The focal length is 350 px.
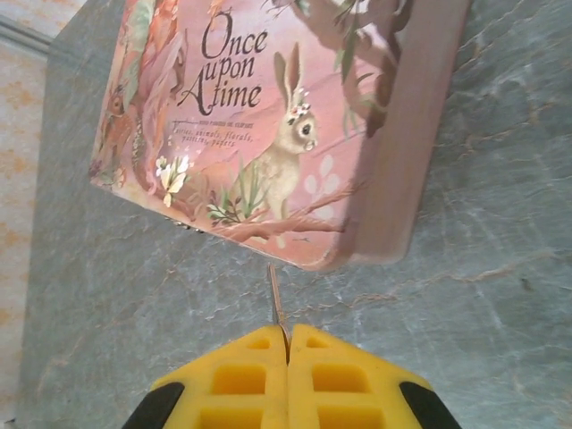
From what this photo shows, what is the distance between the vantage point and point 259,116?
16.9 cm

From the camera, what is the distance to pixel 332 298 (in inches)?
9.05

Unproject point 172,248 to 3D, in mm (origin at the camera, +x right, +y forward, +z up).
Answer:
(-117, 350, -37)

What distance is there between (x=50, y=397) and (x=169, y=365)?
0.31 metres

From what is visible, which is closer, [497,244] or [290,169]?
[290,169]

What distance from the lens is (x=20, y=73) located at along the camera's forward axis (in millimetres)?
698

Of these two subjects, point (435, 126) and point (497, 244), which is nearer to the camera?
point (497, 244)

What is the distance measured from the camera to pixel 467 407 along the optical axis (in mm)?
175

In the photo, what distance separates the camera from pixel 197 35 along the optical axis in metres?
0.21

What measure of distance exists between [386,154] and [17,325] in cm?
76.6

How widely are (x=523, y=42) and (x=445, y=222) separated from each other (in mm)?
100

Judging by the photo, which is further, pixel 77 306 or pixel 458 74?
pixel 77 306

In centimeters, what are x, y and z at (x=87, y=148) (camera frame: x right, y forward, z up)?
(-30.1, 51.5, 9.3)

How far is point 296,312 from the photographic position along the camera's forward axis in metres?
0.25

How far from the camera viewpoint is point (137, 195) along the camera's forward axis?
0.23m

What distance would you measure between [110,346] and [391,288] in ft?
1.17

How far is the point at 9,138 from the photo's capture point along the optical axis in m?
0.67

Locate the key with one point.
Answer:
[276, 299]
